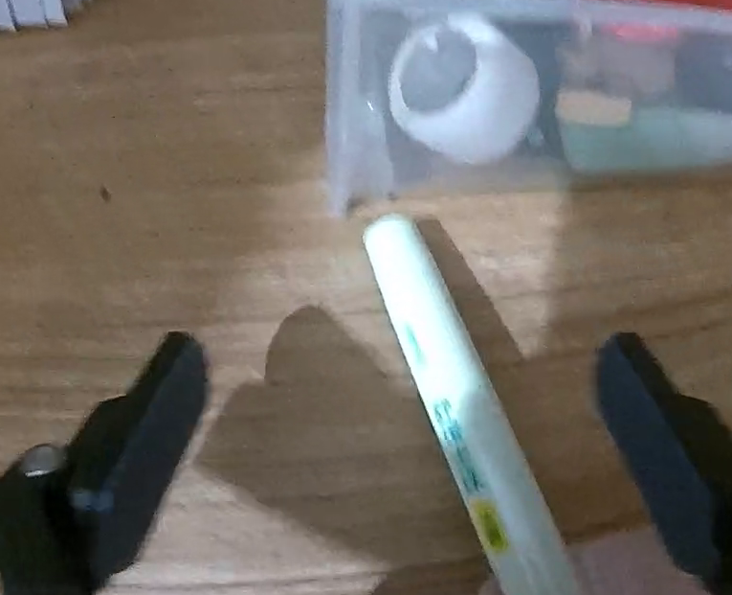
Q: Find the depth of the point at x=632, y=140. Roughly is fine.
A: Roughly 6 in
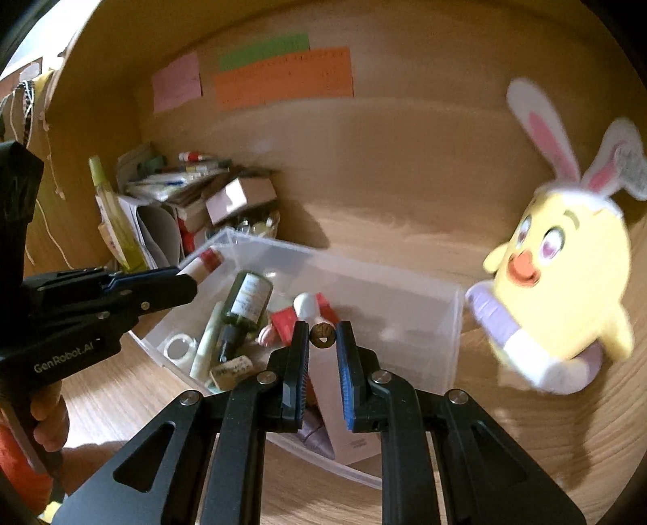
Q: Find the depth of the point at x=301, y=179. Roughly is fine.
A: Roughly 13 in
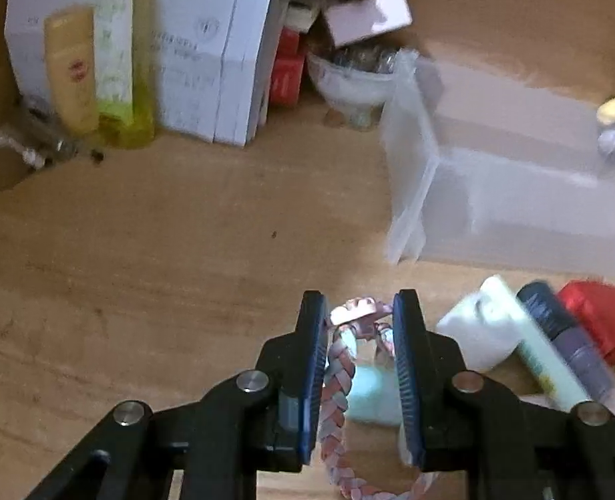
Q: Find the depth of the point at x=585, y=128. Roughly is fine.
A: Roughly 12 in
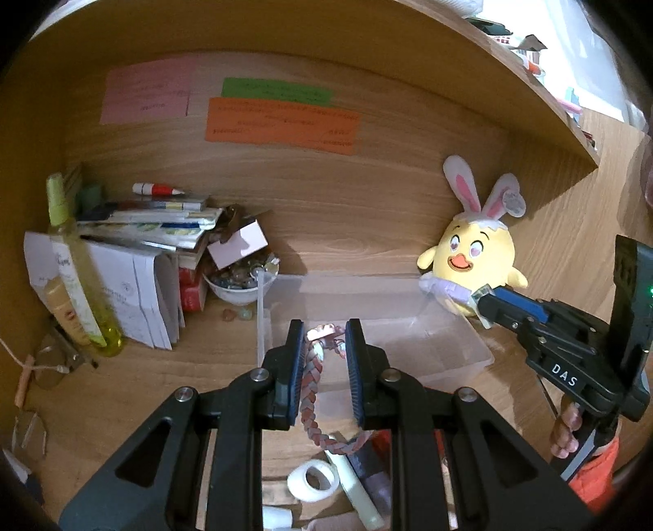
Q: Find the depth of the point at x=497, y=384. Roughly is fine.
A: Roughly 11 in
